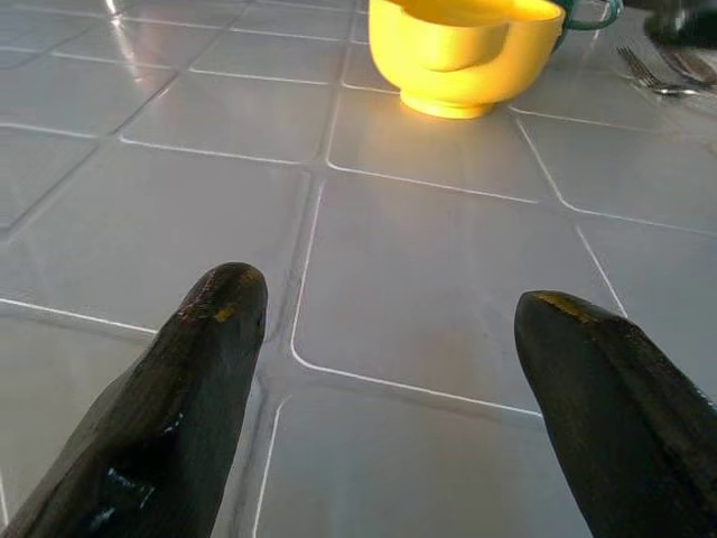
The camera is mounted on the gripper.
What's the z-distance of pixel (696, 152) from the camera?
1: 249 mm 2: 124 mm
1: 249 mm
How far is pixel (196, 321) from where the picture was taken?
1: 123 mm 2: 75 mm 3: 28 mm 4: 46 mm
2: 75 mm
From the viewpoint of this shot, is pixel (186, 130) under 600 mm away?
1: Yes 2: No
1: Yes
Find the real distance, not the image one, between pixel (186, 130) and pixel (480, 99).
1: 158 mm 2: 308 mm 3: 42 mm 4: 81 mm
1: 158 mm
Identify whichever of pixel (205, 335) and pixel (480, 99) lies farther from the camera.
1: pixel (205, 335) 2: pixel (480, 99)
2: pixel (480, 99)
